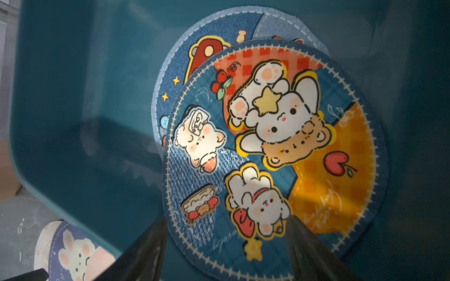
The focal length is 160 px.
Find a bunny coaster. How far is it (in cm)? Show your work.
Pixel: (275, 147)
Endpoints: (164, 158), (387, 160)
Size in pixels = sqrt((387 - 164)^2 + (160 - 158)^2) = 223 px
True size ≈ 18.4 cm
Depth = focal length * true size / size in pixels = 160 * 18.4 / 223 = 13.2 cm
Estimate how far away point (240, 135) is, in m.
0.142
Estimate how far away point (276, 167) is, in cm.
12.9
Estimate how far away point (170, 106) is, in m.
0.171
